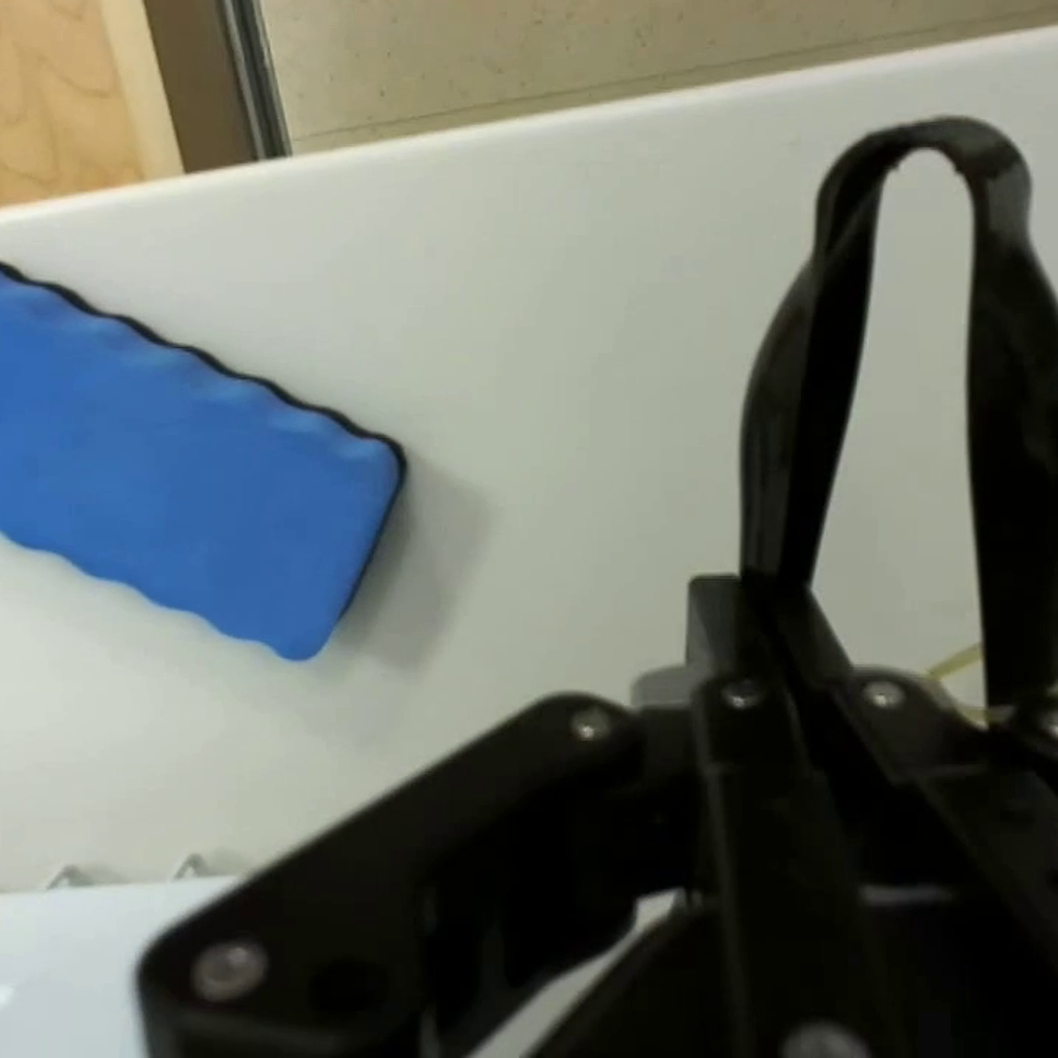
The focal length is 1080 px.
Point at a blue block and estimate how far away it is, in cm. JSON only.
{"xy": [68, 428], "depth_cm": 22.9}
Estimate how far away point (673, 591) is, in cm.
25.3
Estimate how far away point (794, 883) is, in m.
0.09
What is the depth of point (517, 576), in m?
0.26
